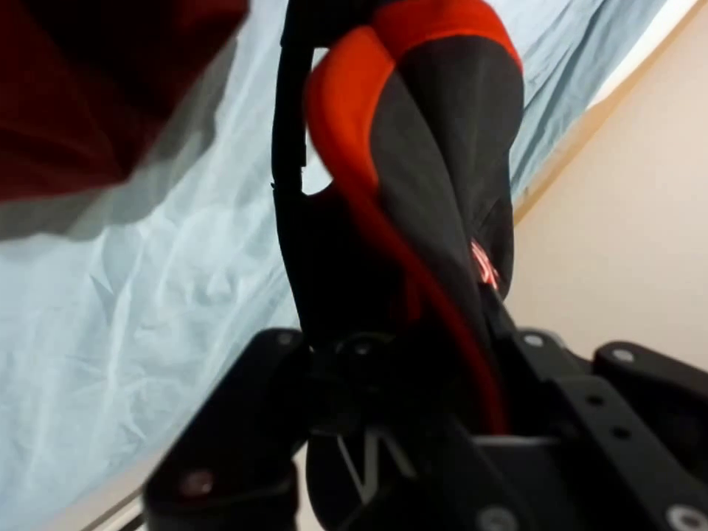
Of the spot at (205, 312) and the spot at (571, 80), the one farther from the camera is the spot at (571, 80).
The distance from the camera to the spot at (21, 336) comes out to 0.36 metres.
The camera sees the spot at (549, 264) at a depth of 1.68 metres.
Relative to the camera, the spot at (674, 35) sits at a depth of 1.47 metres.
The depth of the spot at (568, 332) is 1.67 metres.
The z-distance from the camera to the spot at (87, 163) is 0.20 metres.
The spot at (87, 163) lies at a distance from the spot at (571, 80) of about 1.29 metres.
